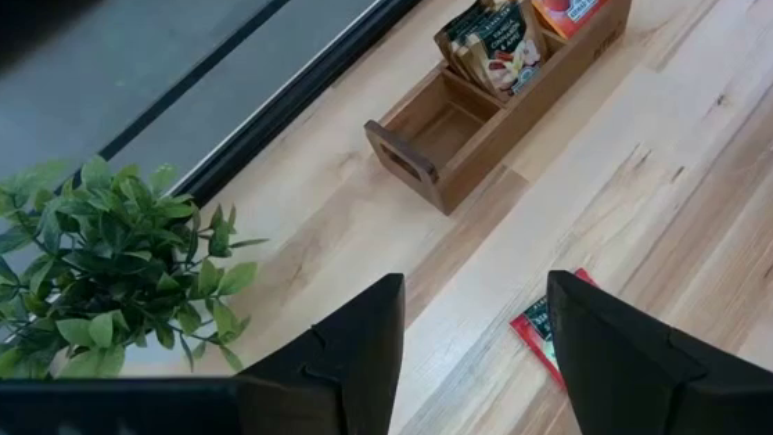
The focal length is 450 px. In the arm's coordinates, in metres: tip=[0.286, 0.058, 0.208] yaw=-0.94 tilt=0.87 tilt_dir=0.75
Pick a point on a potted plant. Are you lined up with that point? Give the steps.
Potted plant: pixel (117, 286)
Where the gripper would land if lowered straight down: (498, 404)
Error right in the image ≈ -0.221 m
Error up in the image ≈ 0.057 m
Image right, in the arm's axes = (cos(yaw), sin(yaw)) = (cos(-0.94), sin(-0.94)) = (0.590, -0.808)
Image up, in the arm's axes = (-sin(yaw), cos(yaw)) = (0.808, 0.590)
Move = error right * image right + error up * image up = -0.221 * (0.590, -0.808) + 0.057 * (0.808, 0.590) = (-0.084, 0.212) m
Goal = tip + move = (0.286, 0.058) + (-0.084, 0.212) = (0.202, 0.270) m
Length of the move = sqrt((-0.084)^2 + 0.212^2) = 0.228 m
Lined up (within 0.02 m)? 0.228 >= 0.02, so no
